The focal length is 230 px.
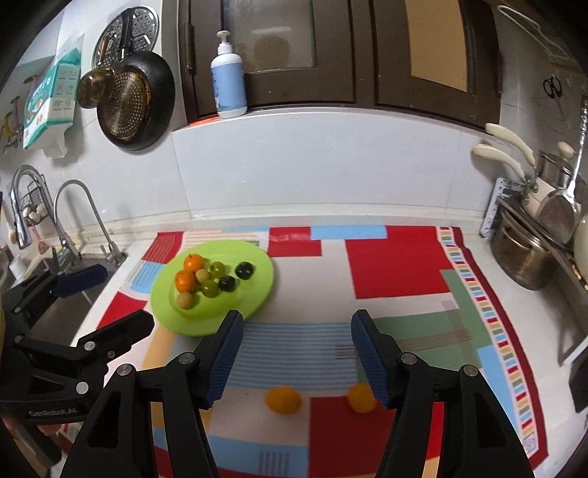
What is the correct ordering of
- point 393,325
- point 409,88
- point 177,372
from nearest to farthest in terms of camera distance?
1. point 177,372
2. point 393,325
3. point 409,88

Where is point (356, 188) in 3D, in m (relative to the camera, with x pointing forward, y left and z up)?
(0.423, -0.117, 0.126)

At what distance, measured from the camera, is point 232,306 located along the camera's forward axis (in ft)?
1.047

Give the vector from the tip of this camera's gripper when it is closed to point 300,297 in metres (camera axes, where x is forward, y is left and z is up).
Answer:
(0.208, -0.004, -0.031)

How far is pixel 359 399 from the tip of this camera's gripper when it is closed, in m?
0.142

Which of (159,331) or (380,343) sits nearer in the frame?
(380,343)

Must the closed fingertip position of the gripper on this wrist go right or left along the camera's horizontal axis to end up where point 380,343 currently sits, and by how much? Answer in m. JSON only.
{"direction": "right", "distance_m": 0.034}

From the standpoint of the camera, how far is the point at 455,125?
0.339 meters

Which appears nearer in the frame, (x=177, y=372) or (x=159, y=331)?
(x=177, y=372)

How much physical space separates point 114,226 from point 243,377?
569 mm

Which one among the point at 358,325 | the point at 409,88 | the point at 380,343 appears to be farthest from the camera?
the point at 409,88

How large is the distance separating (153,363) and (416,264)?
0.461 meters

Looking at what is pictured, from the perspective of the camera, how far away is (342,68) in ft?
1.069

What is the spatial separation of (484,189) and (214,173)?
608 millimetres

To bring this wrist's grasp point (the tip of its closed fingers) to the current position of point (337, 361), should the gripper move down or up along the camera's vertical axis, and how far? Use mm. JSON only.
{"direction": "down", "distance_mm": 96}

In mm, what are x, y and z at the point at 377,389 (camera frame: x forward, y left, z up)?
(73, -31, -53)

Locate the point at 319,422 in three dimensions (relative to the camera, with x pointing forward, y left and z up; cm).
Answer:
(19.1, -2.4, -18.0)

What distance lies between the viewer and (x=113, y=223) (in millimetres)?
489

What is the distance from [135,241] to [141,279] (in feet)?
0.650

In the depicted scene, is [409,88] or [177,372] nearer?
[177,372]

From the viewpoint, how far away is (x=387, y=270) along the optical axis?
14.53 inches

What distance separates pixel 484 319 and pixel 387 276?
0.192 metres

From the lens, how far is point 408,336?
26.6 centimetres

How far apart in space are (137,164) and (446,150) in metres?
0.662

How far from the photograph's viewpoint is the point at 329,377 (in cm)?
23.6

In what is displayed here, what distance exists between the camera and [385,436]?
168mm

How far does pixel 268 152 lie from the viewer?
1.264 feet
